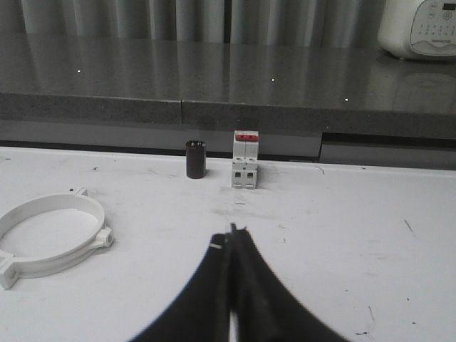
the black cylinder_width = 2.8 cm
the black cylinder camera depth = 50.8 cm
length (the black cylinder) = 5.7 cm
